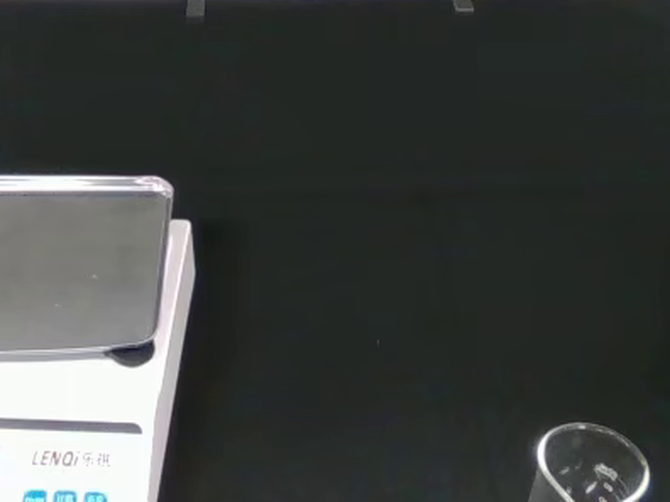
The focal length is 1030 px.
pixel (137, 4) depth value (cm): 101.2
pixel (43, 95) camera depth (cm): 88.6
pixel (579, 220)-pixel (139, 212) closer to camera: pixel (139, 212)
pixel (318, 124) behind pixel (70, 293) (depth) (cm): 25.3
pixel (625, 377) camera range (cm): 67.6
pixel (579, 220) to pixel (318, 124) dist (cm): 22.8
